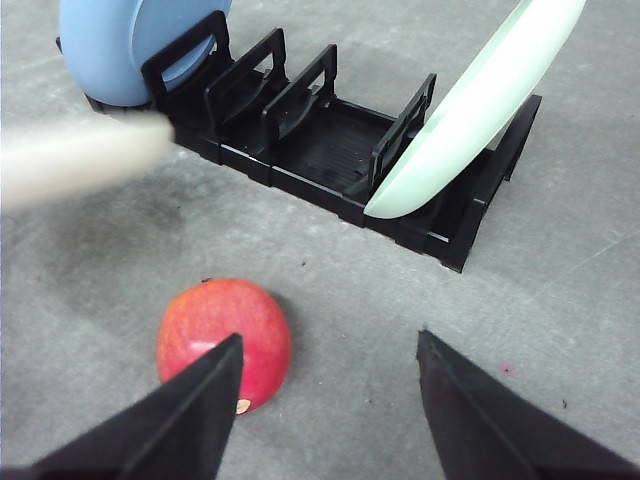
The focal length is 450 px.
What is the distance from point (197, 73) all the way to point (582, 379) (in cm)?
42.1

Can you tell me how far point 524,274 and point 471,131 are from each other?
0.152 meters

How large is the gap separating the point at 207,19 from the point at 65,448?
423mm

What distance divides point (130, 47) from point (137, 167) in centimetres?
10.8

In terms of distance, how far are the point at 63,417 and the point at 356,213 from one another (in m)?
0.243

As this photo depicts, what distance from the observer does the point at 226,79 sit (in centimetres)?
37.3

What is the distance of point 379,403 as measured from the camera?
0.285 m

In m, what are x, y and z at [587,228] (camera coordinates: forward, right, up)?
(0.355, 0.202, 0.008)

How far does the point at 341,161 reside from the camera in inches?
15.92

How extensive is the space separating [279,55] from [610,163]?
1.017ft

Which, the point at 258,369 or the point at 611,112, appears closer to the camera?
the point at 258,369

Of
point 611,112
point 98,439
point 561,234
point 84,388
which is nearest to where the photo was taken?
point 98,439

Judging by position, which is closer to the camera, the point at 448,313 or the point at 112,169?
the point at 448,313

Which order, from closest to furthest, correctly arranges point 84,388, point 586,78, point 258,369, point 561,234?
point 258,369, point 84,388, point 561,234, point 586,78

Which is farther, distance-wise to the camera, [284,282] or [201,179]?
[201,179]

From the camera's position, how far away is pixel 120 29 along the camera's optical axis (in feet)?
1.084

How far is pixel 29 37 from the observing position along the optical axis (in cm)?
56.1

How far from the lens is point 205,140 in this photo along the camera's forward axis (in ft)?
1.323

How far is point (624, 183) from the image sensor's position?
0.381 meters

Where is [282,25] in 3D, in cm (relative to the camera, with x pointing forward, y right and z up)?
(55.1, -5.6, 25.9)

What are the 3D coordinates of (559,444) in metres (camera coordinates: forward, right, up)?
(0.072, 0.037, -0.033)

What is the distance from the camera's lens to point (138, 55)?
364mm

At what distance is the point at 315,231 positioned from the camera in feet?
1.201
